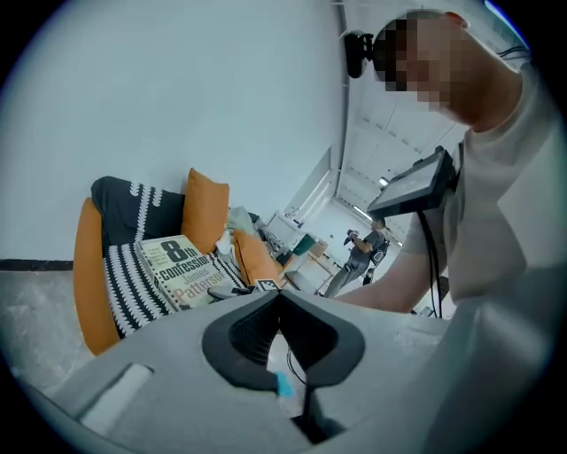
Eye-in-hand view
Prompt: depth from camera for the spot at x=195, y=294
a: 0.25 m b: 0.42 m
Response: a

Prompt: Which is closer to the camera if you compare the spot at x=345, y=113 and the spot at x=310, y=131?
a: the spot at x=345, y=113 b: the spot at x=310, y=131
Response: b

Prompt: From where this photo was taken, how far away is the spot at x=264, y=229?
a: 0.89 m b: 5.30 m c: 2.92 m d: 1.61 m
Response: d

